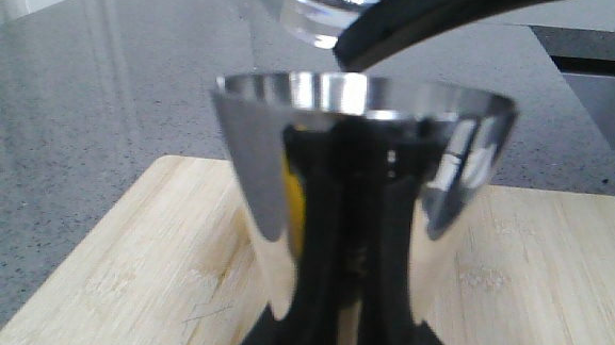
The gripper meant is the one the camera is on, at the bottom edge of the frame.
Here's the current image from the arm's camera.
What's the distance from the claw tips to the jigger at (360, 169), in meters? 0.066
